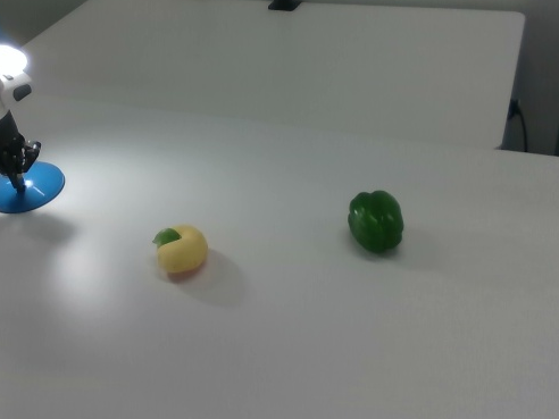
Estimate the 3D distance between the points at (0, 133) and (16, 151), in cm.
6.2
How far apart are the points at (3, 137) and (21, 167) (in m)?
0.091
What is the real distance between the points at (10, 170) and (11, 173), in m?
0.006
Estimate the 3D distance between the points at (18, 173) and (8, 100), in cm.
16.9
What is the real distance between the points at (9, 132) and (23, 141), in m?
0.044
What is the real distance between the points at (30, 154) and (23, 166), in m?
0.034
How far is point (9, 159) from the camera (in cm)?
115.3
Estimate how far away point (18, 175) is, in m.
1.198
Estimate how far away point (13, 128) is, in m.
1.117
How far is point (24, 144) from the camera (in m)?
1.145
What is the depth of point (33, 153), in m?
1.147
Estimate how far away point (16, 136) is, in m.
1.128
